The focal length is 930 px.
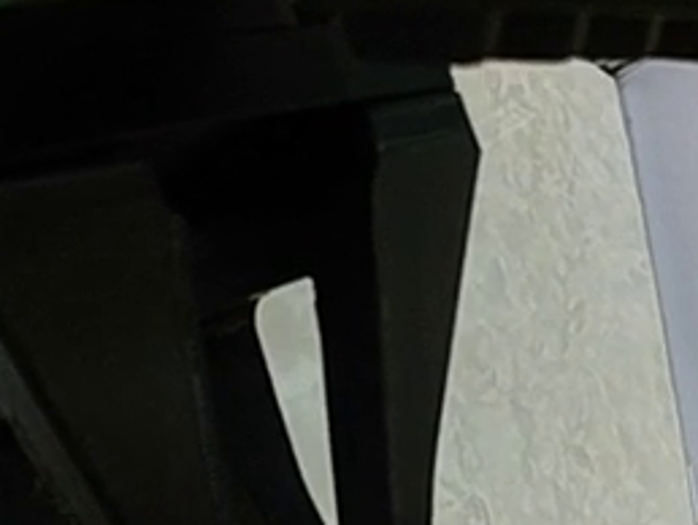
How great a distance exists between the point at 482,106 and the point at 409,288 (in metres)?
0.52

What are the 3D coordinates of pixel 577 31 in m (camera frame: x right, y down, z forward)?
(0.015, -0.015, 0.059)

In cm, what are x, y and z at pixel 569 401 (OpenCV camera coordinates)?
(13.6, 8.6, 55.7)

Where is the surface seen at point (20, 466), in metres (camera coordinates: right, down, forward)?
(-0.042, 0.025, 0.110)

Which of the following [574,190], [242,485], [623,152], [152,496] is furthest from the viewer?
[623,152]

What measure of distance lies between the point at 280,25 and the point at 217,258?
3.6 cm

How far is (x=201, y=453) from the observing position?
0.281 ft

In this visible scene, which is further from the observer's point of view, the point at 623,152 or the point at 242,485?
the point at 623,152

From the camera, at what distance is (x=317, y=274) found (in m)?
0.11

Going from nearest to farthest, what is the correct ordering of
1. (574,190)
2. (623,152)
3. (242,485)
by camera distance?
(242,485) → (574,190) → (623,152)

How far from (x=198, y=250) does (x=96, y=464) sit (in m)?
0.05

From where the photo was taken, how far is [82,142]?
0.08 m

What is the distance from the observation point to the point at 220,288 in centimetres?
12.1

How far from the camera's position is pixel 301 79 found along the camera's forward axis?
95 mm

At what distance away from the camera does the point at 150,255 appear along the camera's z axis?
80 mm

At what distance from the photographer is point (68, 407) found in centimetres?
7.7

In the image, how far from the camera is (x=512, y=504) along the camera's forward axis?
492mm

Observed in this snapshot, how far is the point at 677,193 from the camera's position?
0.71 metres

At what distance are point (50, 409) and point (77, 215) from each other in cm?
1.7

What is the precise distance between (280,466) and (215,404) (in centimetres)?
1.3

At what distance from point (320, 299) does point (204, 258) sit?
0.064 feet
